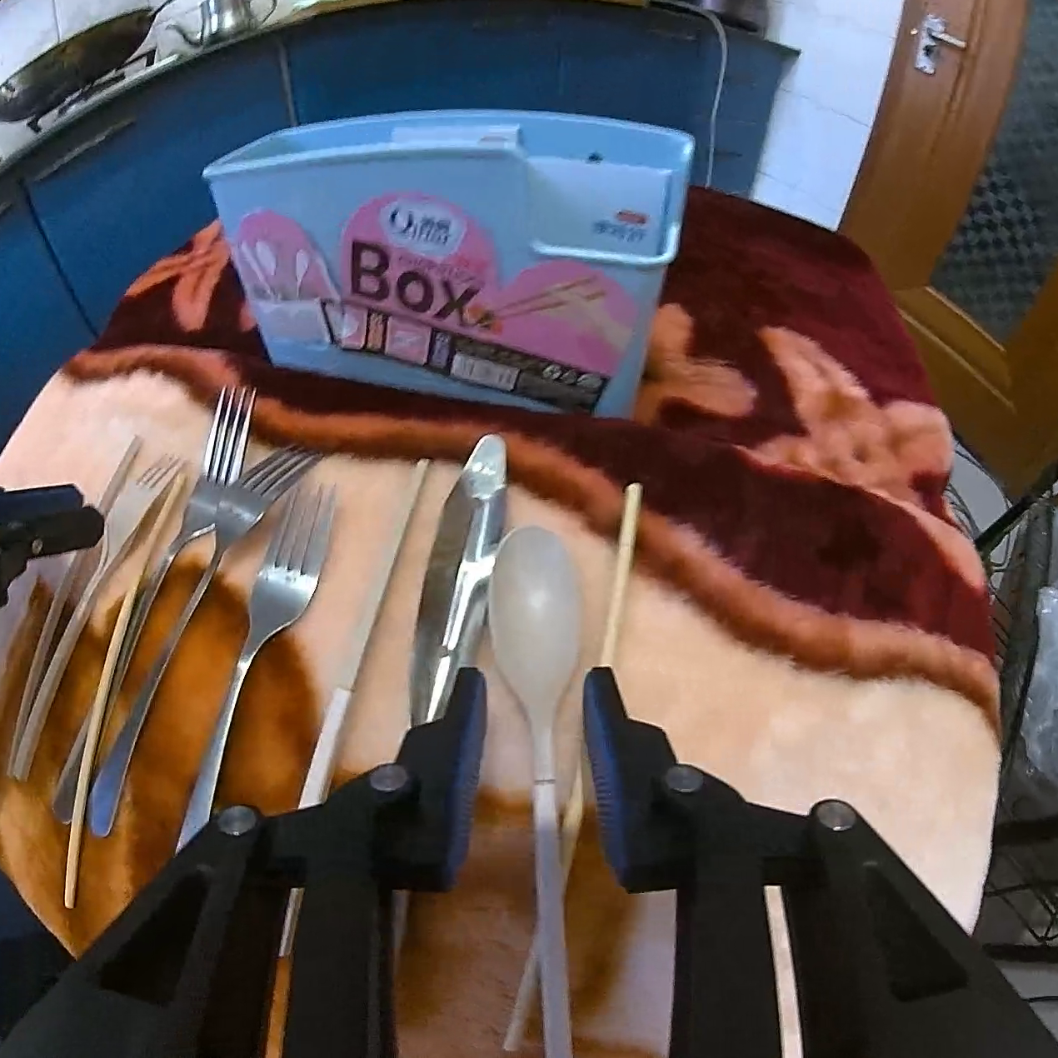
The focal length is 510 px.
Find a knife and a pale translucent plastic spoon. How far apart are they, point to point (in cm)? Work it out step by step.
Knife: pixel (452, 605), depth ≈ 15.9 cm
Pale translucent plastic spoon: pixel (536, 586), depth ≈ 15.9 cm
Gap in the image plane ≈ 2.7 cm
Depth gap = 15.9 − 15.9 = 0.0 cm
Distance = √(gap in the image plane² + depth gap²) = √(2.7² + 0.0²) = 2.7 cm
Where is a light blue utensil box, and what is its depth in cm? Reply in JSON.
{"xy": [471, 255], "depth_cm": 15.0}
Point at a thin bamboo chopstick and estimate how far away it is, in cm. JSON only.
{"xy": [572, 815], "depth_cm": 13.0}
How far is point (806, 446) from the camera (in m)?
0.221
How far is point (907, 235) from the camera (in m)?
0.794
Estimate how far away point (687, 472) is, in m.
0.188
